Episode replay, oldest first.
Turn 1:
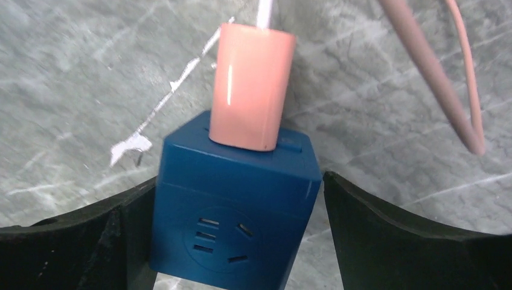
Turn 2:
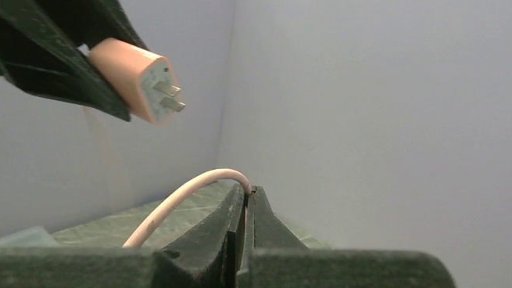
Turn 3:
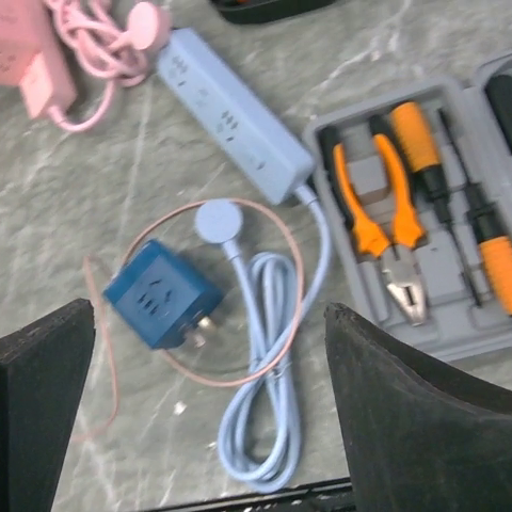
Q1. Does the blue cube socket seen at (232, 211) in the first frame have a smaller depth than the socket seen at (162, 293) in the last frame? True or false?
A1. true

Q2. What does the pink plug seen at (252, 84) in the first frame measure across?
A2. 2.5 cm

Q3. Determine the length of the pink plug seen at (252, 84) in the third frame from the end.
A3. 4.1 cm

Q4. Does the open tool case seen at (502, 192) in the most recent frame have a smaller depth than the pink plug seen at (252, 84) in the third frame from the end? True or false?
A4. false

